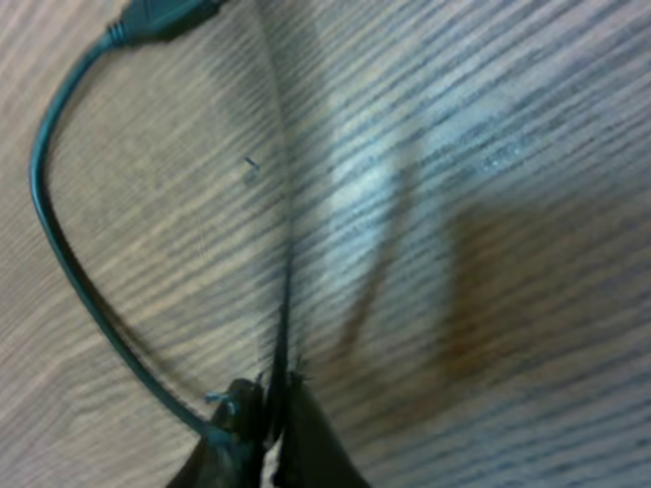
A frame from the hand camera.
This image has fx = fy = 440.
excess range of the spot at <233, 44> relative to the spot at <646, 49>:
3 cm
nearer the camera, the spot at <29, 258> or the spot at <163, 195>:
The spot at <163, 195>
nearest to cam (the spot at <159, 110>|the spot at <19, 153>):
The spot at <159, 110>
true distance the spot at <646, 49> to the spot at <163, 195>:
13 cm
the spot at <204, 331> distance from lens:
13 cm
